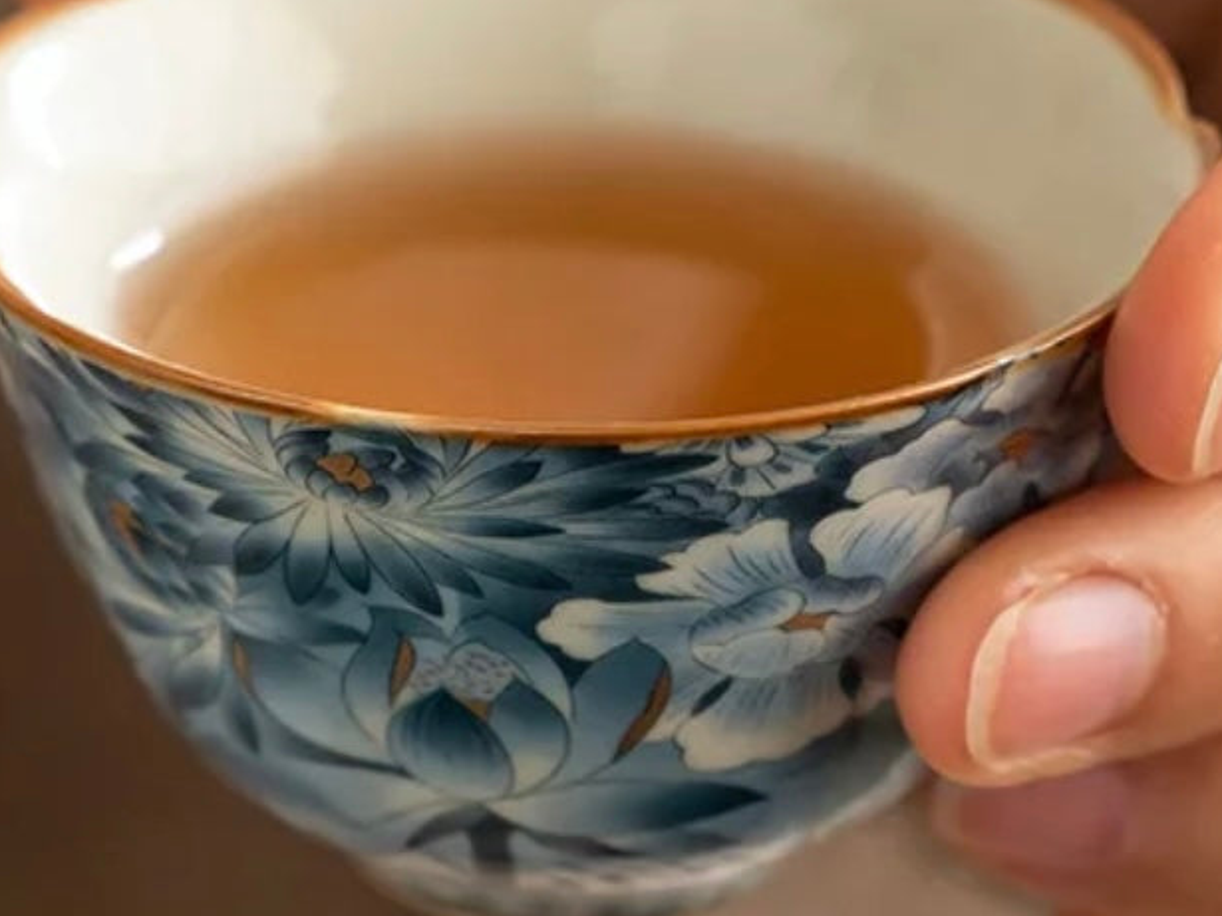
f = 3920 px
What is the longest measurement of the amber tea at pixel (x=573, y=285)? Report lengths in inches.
2.4 inches.
